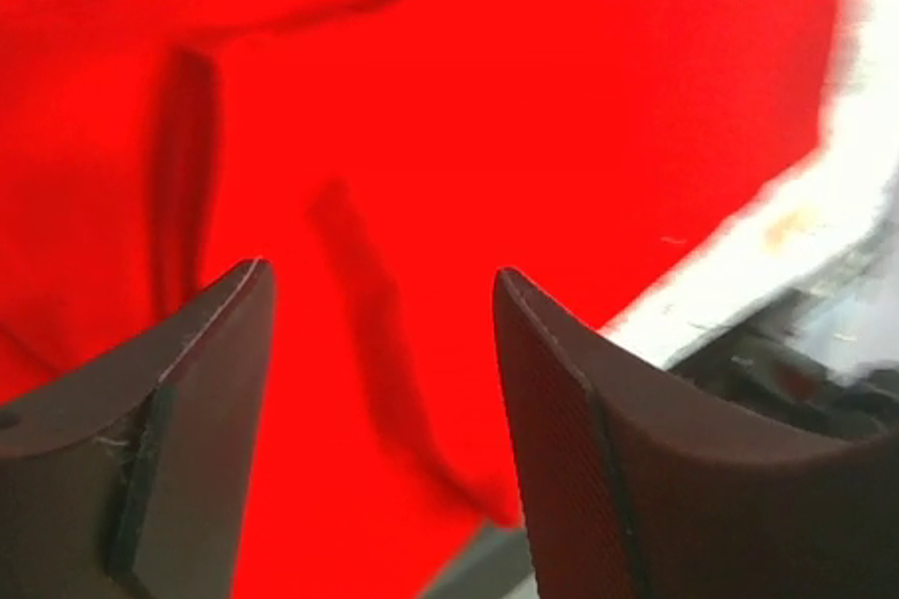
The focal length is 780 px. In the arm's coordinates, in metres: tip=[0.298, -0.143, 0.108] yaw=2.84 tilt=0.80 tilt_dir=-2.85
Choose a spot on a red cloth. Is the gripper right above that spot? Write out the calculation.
Red cloth: pixel (392, 0)
Where the gripper would land: (175, 147)
Error right in the picture ≈ 0.078 m
Error up in the picture ≈ 0.028 m
Picture right, in the arm's axes = (cos(yaw), sin(yaw)) = (cos(2.84), sin(2.84)) = (-0.955, 0.297)
Picture up, in the arm's axes = (-sin(yaw), cos(yaw)) = (-0.297, -0.955)
Move = error right * picture right + error up * picture up = 0.078 * (-0.955, 0.297) + 0.028 * (-0.297, -0.955) = (-0.083, -0.004) m
New position = tip + move = (0.298, -0.143) + (-0.083, -0.004) = (0.215, -0.147) m
Length of the move = sqrt((-0.083)^2 + (-0.004)^2) = 0.083 m
Lined up (within 0.02 m)? 0.083 >= 0.02, so no
